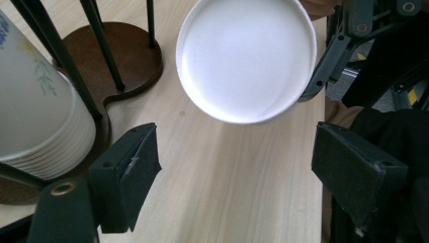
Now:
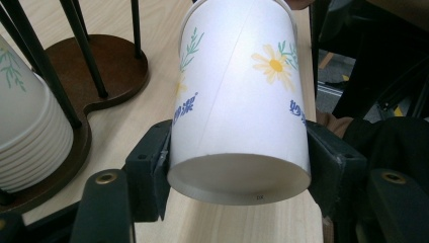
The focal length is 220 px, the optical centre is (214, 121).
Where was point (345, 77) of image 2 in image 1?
[361, 56]
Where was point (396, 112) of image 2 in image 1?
[410, 94]
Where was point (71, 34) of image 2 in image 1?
[86, 22]
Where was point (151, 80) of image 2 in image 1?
[164, 71]
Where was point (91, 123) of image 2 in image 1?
[110, 114]
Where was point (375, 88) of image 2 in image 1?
[390, 76]
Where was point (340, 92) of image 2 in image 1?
[355, 73]
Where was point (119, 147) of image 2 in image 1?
hidden
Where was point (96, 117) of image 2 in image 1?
[114, 109]
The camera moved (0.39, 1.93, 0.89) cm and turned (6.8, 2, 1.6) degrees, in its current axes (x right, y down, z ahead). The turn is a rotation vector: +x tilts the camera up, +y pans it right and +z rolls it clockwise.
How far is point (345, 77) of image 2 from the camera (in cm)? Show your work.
Same point in image 1: (361, 56)
Lens distortion: small
Without the rotation = (361, 56) rotated by (-6.8, -2, -1.6) degrees = (345, 81)
Shift in y = 81 - 77 = 4 px, too small to triangulate
Depth by eye ≈ 141.8 cm
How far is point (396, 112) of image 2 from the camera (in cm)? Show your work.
Same point in image 1: (410, 94)
Lens distortion: small
Without the rotation = (410, 94) rotated by (-6.8, -2, -1.6) degrees = (395, 116)
Shift in y = 116 - 112 = 4 px, too small to triangulate
Depth by eye ≈ 126.7 cm
